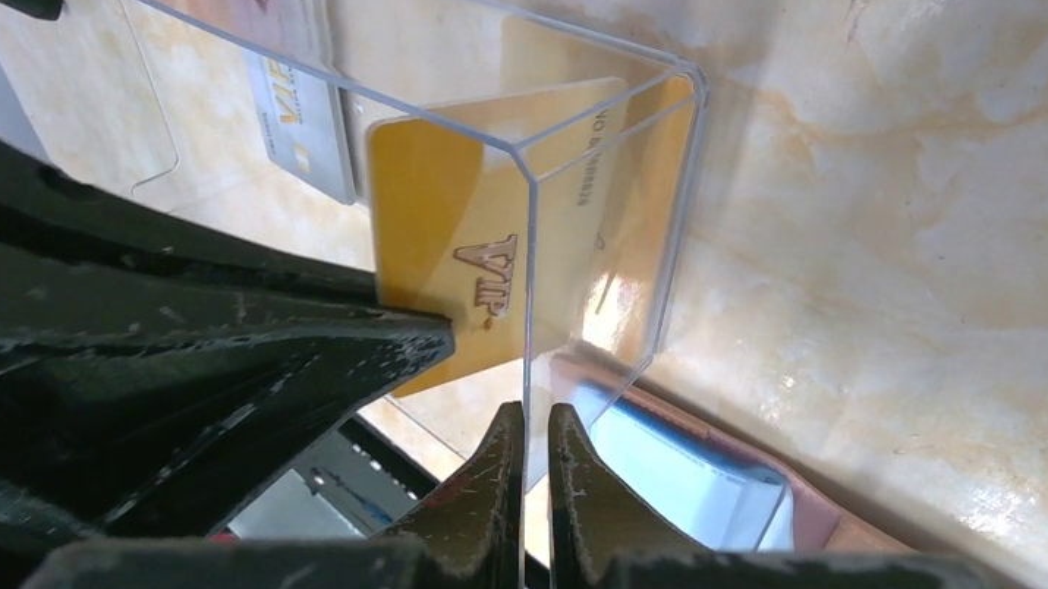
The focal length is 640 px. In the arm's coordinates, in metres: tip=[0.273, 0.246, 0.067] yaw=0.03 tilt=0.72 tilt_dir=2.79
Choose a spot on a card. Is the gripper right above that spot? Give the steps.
Card: at (447, 185)
Spot straight below the gripper: (661, 315)
Error right in the picture ≈ -0.022 m
Error up in the picture ≈ 0.053 m
Picture right, in the arm's axes = (cos(yaw), sin(yaw)) = (cos(0.03), sin(0.03)) = (1.000, 0.030)
Picture up, in the arm's axes = (-sin(yaw), cos(yaw)) = (-0.030, 1.000)
Move = error right · picture right + error up · picture up = -0.022 · (1.000, 0.030) + 0.053 · (-0.030, 1.000) = (-0.024, 0.052) m
New position = tip + move = (0.273, 0.246) + (-0.024, 0.052) = (0.249, 0.298) m
Length of the move = √((-0.024)² + 0.052²) = 0.057 m
Lined up (within 0.02 m)? 0.057 ≥ 0.02, so no
